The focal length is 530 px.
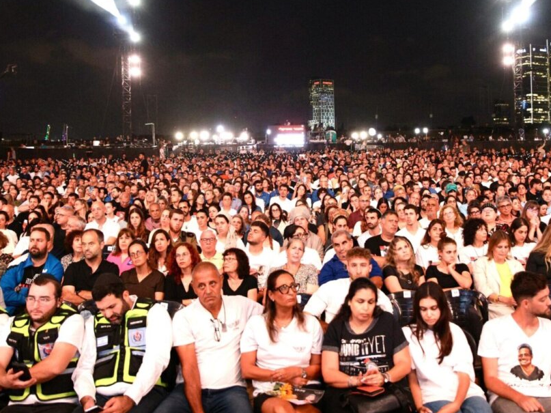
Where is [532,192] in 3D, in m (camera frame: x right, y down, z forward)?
(5.95, -0.34, 11.66)

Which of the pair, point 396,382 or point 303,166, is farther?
point 303,166

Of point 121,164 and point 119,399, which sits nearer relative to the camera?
point 119,399

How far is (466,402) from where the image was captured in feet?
12.2

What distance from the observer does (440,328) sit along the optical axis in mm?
3891

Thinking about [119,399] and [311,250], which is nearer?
[119,399]

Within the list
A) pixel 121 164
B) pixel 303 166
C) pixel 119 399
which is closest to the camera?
pixel 119 399

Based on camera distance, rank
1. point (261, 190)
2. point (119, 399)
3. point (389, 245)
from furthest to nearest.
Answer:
point (261, 190) → point (389, 245) → point (119, 399)

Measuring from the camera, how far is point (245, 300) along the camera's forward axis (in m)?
4.55

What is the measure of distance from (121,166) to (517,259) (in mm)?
25764

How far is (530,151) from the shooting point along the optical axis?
1381 inches

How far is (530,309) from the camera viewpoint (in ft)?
12.5

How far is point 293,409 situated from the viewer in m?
3.80

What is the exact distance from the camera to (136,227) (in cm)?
814

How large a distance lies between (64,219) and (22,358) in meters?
5.20

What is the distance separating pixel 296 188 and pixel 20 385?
9.22 metres

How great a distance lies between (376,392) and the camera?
366 cm

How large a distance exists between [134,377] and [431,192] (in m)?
9.75

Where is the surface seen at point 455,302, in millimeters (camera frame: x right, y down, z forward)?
(1756, 938, 4963)

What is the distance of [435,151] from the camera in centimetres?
3929

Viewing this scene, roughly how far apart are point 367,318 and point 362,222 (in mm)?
4501

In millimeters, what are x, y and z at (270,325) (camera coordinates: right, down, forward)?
(-38, 941, 4148)

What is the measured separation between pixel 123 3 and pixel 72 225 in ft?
114
